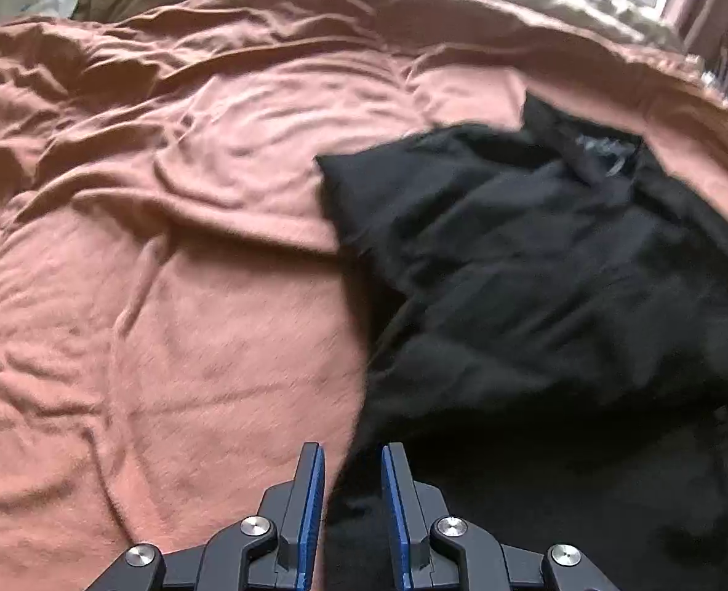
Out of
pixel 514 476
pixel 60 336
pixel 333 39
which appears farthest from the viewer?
pixel 333 39

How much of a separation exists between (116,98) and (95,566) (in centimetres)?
43.0

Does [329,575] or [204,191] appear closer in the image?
[329,575]

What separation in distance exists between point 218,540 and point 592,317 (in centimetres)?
20.0

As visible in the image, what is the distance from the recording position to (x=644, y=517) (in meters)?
0.12

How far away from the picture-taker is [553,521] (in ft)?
0.42

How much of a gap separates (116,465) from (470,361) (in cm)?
17.0

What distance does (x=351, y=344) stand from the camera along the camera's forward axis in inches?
7.35

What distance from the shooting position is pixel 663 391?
0.513 ft

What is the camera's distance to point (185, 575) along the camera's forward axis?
0.176 feet

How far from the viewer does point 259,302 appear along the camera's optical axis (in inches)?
7.69

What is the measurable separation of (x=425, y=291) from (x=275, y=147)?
0.18 meters

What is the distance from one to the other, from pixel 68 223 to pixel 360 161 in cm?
22.7

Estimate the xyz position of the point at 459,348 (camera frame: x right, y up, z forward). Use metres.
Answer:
(0.042, -0.022, 0.161)

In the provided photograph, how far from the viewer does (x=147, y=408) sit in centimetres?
15.6

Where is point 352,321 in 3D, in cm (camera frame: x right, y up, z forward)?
(-0.6, -1.3, 19.4)

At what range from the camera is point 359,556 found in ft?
0.39

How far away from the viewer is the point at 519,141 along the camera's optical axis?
27.1cm

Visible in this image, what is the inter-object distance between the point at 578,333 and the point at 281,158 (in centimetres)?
23.2

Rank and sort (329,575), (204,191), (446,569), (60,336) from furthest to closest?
(204,191) → (60,336) → (329,575) → (446,569)

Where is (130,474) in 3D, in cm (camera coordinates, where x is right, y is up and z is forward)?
(-10.8, -7.8, 13.4)

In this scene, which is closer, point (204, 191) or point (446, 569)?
point (446, 569)
